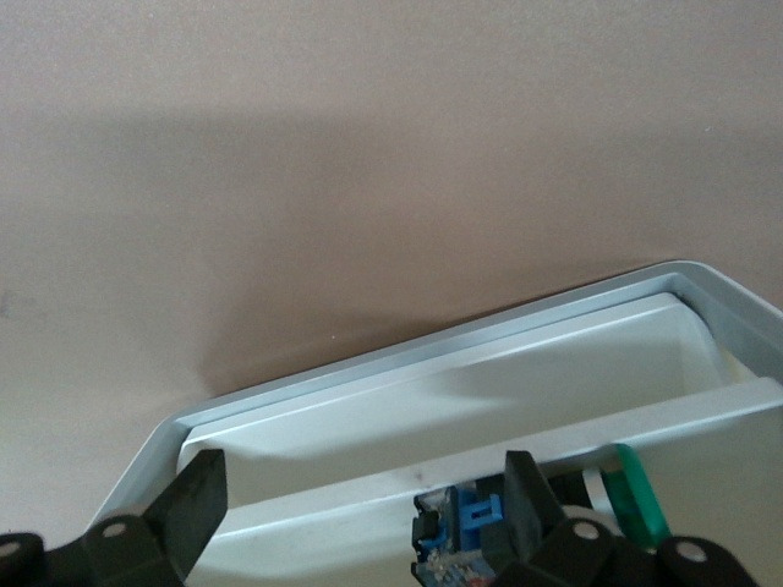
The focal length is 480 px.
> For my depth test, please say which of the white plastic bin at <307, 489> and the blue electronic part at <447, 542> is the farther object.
the white plastic bin
